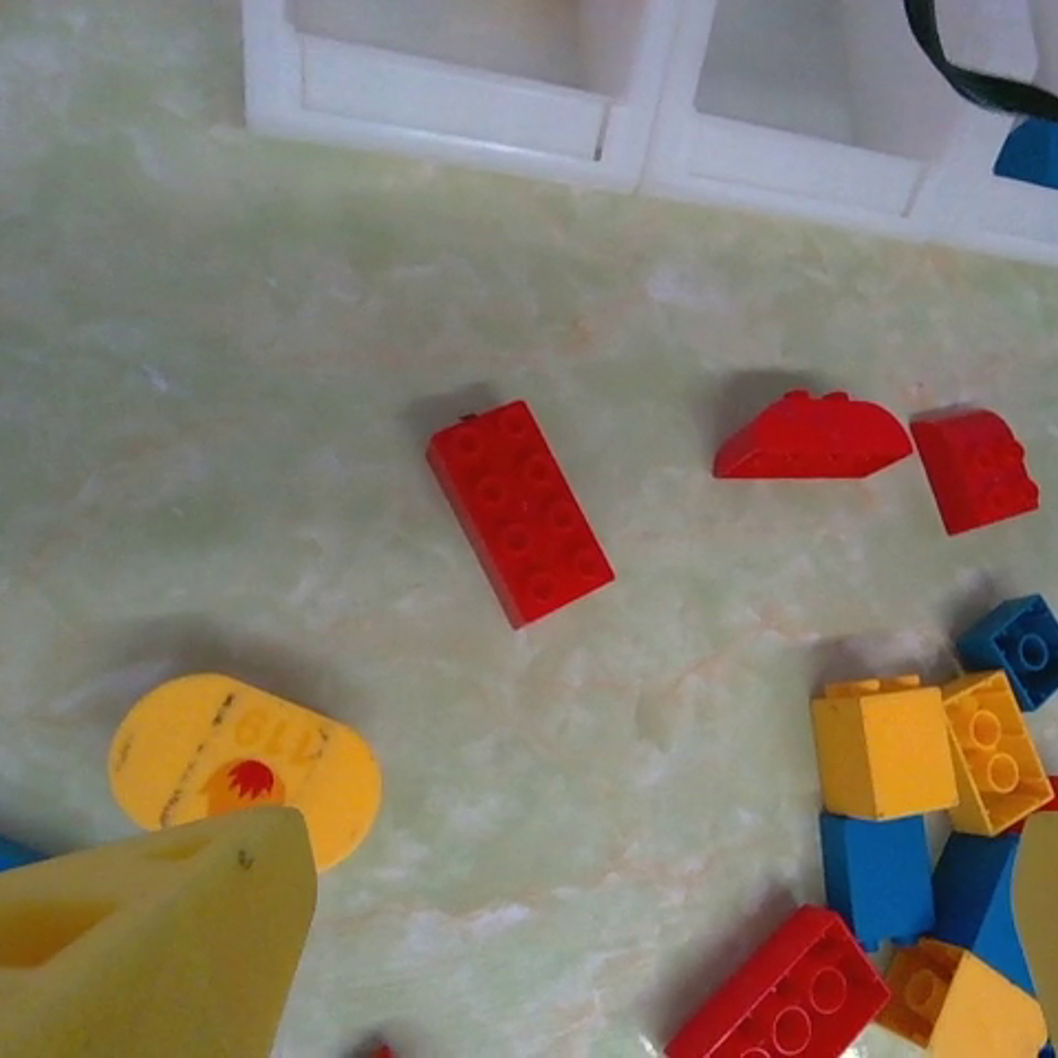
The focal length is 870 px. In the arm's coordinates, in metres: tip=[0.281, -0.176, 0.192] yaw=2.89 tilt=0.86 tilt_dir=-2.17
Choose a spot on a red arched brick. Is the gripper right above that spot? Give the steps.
Red arched brick: pixel (814, 439)
Going straight down, the gripper lands at: (441, 783)
Gap right in the image: about 0.109 m
Gap up in the image: about 0.112 m
Image right, in the arm's axes = (cos(yaw), sin(yaw)) = (cos(2.89), sin(2.89)) = (-0.969, 0.249)
Image up, in the arm's axes = (-sin(yaw), cos(yaw)) = (-0.249, -0.969)
Move = gap right * image right + gap up * image up = 0.109 * (-0.969, 0.249) + 0.112 * (-0.249, -0.969) = (-0.134, -0.081) m
New position = tip + move = (0.281, -0.176) + (-0.134, -0.081) = (0.147, -0.257) m
Distance to move = sqrt((-0.134)^2 + (-0.081)^2) = 0.157 m
Lined up (within 0.02 m)? 0.157 >= 0.02, so no
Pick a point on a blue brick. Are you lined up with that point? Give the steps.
Blue brick: pixel (1050, 159)
Going straight down, the gripper lands at: (441, 783)
Gap right in the image: about 0.225 m
Gap up in the image: about 0.254 m
Image right, in the arm's axes = (cos(yaw), sin(yaw)) = (cos(2.89), sin(2.89)) = (-0.969, 0.249)
Image up, in the arm's axes = (-sin(yaw), cos(yaw)) = (-0.249, -0.969)
Move = gap right * image right + gap up * image up = 0.225 * (-0.969, 0.249) + 0.254 * (-0.249, -0.969) = (-0.281, -0.190) m
New position = tip + move = (0.281, -0.176) + (-0.281, -0.190) = (0.000, -0.366) m
Distance to move = sqrt((-0.281)^2 + (-0.190)^2) = 0.339 m
Lined up (within 0.02 m)? 0.339 >= 0.02, so no
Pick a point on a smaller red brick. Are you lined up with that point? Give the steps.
Smaller red brick: pixel (975, 466)
Going straight down, the gripper lands at: (441, 783)
Gap right in the image: about 0.185 m
Gap up in the image: about 0.118 m
Image right, in the arm's axes = (cos(yaw), sin(yaw)) = (cos(2.89), sin(2.89)) = (-0.969, 0.249)
Image up, in the arm's axes = (-sin(yaw), cos(yaw)) = (-0.249, -0.969)
Move = gap right * image right + gap up * image up = 0.185 * (-0.969, 0.249) + 0.118 * (-0.249, -0.969) = (-0.209, -0.068) m
New position = tip + move = (0.281, -0.176) + (-0.209, -0.068) = (0.072, -0.244) m
Distance to move = sqrt((-0.209)^2 + (-0.068)^2) = 0.220 m
Lined up (within 0.02 m)? 0.220 >= 0.02, so no
